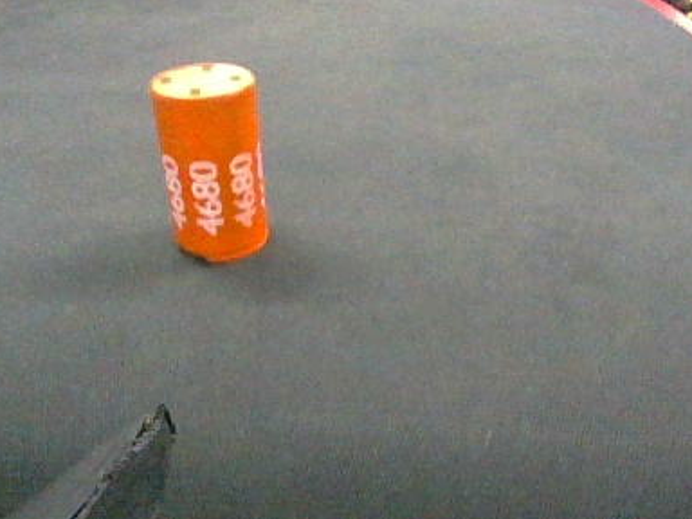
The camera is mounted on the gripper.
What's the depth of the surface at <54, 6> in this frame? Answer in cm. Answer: About 87 centimetres.
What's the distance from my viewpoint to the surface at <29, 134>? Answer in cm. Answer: About 50 centimetres.
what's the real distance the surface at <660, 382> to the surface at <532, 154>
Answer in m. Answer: About 0.23 metres.
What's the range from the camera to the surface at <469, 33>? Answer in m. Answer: About 0.78 metres.
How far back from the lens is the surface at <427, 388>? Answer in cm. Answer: About 27 centimetres.
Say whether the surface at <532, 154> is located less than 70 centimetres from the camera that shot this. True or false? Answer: True.
